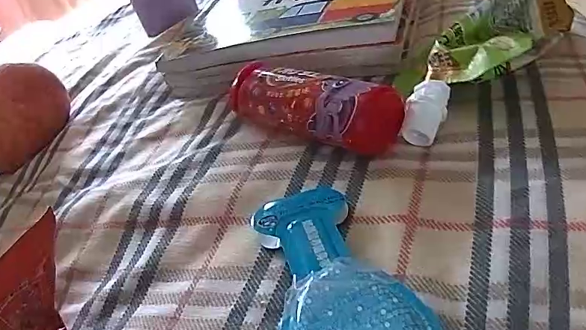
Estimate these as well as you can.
For the red candy tube to get to the green snack wrapper, it must be dragged across the image to the right.
The way the green snack wrapper must go, vertically in the frame, to land at the red candy tube is down.
